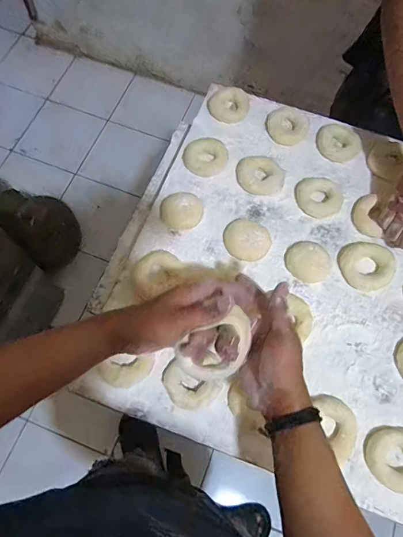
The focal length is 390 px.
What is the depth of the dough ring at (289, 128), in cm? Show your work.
Endpoints: (265, 124), (309, 124)
True size ~ 7.6 cm
Apparent size = 309 - 265 = 44 px
Distance from the camera = focal length * true size / apparent size = 390 * 7.6 / 44 = 67.4 cm
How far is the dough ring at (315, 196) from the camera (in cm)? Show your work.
Endpoints: (295, 198), (343, 198)
True size ~ 7.8 cm
Apparent size = 343 - 295 = 48 px
Distance from the camera = focal length * true size / apparent size = 390 * 7.8 / 48 = 63.4 cm
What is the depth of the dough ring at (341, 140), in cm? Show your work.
Endpoints: (316, 143), (361, 143)
True size ~ 7.7 cm
Apparent size = 361 - 316 = 45 px
Distance from the camera = focal length * true size / apparent size = 390 * 7.7 / 45 = 66.7 cm
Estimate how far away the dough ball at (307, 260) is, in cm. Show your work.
Endpoints: (284, 262), (331, 262)
True size ~ 7.0 cm
Apparent size = 331 - 284 = 47 px
Distance from the camera = focal length * true size / apparent size = 390 * 7.0 / 47 = 58.1 cm
